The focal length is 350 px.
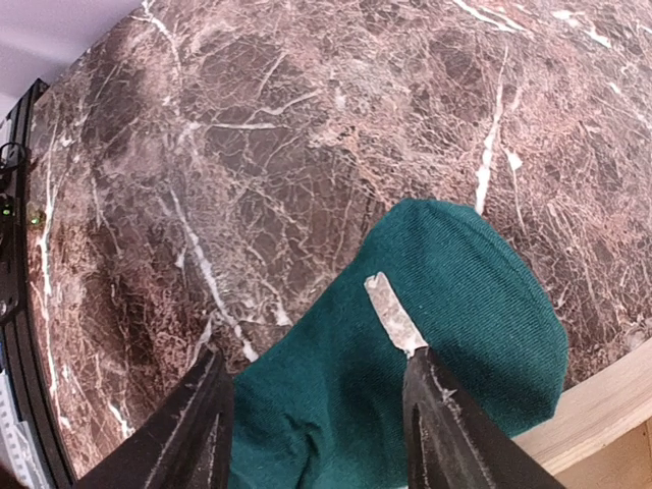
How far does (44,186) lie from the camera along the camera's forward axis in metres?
0.260

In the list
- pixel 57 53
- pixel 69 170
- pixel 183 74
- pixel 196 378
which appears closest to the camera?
pixel 196 378

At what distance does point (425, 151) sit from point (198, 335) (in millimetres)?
154

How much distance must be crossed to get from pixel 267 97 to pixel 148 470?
202mm

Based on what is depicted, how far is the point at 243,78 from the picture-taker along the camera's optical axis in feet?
0.686

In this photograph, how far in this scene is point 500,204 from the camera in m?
0.149

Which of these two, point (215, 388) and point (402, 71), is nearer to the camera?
point (215, 388)

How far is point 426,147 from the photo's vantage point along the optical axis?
0.165 m

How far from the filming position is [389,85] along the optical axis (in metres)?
0.178

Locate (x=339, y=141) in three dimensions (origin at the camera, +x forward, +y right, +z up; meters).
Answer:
(0.179, 0.013, 0.055)

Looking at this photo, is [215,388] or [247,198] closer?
[215,388]

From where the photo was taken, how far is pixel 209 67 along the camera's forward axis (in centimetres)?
22.2

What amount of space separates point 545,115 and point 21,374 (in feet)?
1.434

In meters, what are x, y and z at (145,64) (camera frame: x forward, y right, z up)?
(0.249, -0.147, 0.156)

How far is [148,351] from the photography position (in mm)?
187

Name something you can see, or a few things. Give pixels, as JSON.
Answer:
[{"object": "pale label", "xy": [395, 313]}]

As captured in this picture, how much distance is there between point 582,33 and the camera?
0.491 feet

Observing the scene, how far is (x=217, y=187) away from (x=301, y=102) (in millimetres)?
70
